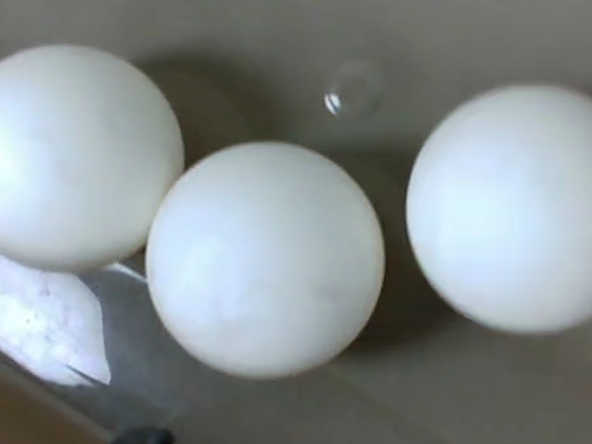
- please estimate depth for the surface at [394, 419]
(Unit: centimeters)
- Depth: 21.3 centimeters.
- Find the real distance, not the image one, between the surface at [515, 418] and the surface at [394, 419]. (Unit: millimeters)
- Just about 22 millimeters.
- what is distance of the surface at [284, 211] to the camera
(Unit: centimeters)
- About 18.3 centimeters from the camera.
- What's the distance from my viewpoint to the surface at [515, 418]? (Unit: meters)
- Looks like 0.208 meters.
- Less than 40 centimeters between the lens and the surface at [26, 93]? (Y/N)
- Y
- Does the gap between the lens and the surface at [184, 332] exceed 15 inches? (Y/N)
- N
